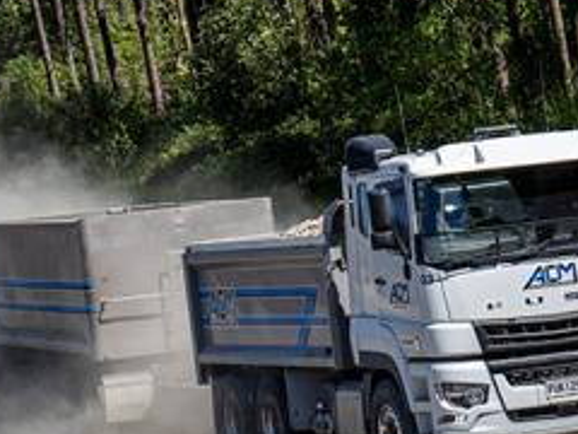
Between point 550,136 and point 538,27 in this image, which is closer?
point 550,136

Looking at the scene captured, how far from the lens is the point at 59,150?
63633 millimetres

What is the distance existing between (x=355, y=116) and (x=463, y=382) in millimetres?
26616

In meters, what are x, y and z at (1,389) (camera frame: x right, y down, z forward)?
(-4.18, 2.50, 29.24)

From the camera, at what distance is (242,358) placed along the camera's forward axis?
2221cm

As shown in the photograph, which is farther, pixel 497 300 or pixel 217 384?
pixel 217 384

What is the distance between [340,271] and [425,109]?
74.3ft

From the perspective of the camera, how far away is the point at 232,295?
22.5 metres

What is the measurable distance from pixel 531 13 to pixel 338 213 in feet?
139

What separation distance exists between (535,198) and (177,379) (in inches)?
324

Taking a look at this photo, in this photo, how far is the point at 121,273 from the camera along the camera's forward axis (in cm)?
2565

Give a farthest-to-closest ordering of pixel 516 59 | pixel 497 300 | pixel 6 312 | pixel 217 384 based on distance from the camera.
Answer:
1. pixel 516 59
2. pixel 6 312
3. pixel 217 384
4. pixel 497 300

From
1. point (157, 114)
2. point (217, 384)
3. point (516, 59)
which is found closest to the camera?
point (217, 384)

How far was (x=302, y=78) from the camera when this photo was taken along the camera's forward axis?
4892 centimetres

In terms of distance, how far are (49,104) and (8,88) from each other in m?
10.2

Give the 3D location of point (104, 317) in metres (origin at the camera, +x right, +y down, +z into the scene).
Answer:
(-2.33, 1.26, 25.48)

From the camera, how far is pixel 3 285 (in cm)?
2905

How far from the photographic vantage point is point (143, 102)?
6195 centimetres

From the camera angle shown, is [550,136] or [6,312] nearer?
[550,136]

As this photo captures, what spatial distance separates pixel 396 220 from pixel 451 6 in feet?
88.0

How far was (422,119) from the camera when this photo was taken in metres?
42.0

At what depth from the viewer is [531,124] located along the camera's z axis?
130 feet

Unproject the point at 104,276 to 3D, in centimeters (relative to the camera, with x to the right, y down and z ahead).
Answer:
(-234, 75, 2559)
